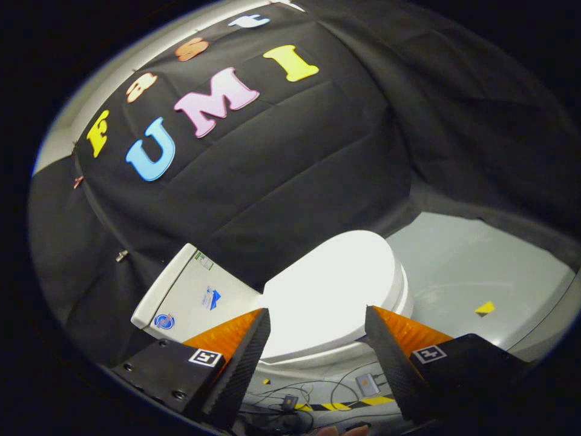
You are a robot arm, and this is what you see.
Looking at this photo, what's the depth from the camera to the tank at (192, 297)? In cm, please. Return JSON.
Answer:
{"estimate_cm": 44.7}
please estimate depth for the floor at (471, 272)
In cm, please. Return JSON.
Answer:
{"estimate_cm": 51.6}
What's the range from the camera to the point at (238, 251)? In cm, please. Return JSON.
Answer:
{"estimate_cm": 104.5}
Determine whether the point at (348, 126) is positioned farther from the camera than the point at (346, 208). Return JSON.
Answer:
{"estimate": false}
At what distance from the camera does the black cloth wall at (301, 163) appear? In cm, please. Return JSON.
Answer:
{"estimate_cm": 88.0}
